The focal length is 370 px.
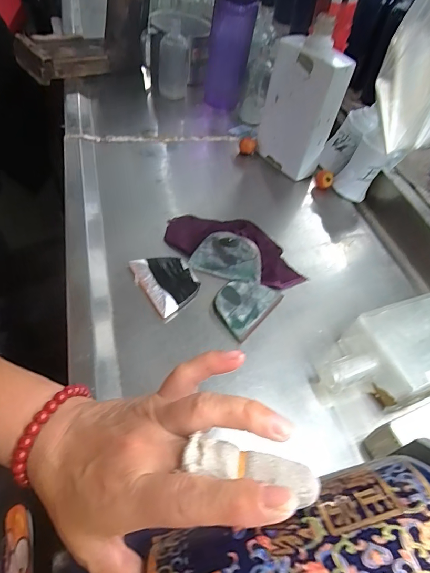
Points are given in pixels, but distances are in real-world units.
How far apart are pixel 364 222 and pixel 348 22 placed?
0.935 ft

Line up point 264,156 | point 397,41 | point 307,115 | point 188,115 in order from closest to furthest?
1. point 397,41
2. point 307,115
3. point 264,156
4. point 188,115

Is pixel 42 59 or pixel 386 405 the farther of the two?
pixel 42 59

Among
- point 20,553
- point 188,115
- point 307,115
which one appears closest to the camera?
point 20,553

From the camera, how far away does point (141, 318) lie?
39.2cm

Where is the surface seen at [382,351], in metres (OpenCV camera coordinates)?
(0.162, 0.063, 0.362)

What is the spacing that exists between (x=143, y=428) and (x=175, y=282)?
0.790ft

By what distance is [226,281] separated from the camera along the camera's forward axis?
440mm

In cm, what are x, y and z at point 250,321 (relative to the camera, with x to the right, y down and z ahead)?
(3.9, 3.8, 40.8)

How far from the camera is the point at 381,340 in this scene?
36.4cm

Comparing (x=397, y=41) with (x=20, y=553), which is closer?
(x=20, y=553)

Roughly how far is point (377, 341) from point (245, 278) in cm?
15.8

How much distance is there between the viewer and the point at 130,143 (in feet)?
2.024

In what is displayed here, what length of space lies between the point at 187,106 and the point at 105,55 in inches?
7.81

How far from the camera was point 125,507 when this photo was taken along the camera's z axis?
0.172m

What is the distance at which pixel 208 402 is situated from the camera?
0.627ft

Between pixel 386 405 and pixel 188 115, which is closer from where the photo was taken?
pixel 386 405

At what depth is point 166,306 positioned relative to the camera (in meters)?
0.399

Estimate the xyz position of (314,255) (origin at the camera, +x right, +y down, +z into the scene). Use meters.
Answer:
(0.135, -0.042, 0.508)

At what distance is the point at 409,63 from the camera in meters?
0.357

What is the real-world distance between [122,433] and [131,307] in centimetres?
21.2

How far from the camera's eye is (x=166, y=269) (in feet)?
1.425

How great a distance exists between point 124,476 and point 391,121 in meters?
0.403
